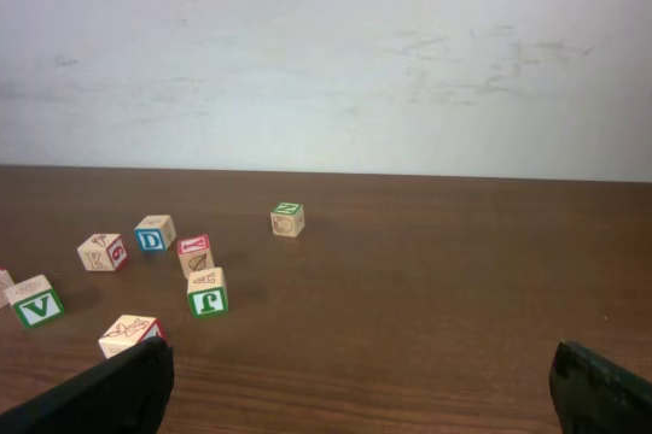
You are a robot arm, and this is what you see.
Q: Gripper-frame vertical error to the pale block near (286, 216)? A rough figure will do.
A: 5 inches down.
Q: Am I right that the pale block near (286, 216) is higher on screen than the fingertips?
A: Yes.
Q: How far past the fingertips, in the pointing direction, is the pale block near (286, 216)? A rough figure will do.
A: Roughly 14 inches.
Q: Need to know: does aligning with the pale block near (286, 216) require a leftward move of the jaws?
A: Yes.
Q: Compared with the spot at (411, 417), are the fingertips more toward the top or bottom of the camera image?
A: Top.
